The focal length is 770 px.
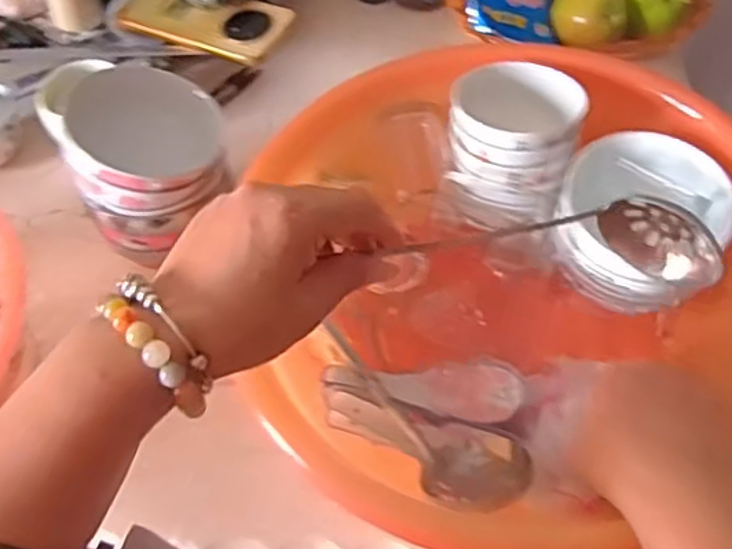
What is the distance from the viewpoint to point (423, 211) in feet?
1.85

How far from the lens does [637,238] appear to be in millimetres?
455

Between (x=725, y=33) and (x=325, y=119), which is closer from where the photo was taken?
(x=325, y=119)

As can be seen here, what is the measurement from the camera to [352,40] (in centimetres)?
81.8

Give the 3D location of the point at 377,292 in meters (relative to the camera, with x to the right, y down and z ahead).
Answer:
(0.008, 0.012, 0.527)

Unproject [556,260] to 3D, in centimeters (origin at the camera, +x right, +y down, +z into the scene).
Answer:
(13.4, -1.0, 53.7)

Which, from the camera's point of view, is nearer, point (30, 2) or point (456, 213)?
point (456, 213)

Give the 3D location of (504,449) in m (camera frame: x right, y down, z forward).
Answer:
(0.083, 0.105, 0.463)

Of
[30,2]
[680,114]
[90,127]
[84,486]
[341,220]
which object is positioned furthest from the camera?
[30,2]

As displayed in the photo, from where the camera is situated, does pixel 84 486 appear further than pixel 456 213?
No

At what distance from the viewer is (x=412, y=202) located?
1.852 feet

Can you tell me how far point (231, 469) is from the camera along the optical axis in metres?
0.56

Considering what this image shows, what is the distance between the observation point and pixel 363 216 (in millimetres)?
347

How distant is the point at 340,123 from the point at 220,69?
275 mm

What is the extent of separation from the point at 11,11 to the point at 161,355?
631 mm

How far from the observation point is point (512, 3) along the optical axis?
717 mm

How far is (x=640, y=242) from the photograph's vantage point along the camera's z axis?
456 mm

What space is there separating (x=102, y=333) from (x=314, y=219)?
9.6 centimetres

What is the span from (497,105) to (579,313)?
0.17 m

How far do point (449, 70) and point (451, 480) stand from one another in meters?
0.30

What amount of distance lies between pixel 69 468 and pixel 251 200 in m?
0.13

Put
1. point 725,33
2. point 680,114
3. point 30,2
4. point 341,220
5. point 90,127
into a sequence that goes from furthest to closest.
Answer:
point 725,33 > point 30,2 > point 90,127 > point 680,114 > point 341,220

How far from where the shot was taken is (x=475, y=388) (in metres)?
0.50
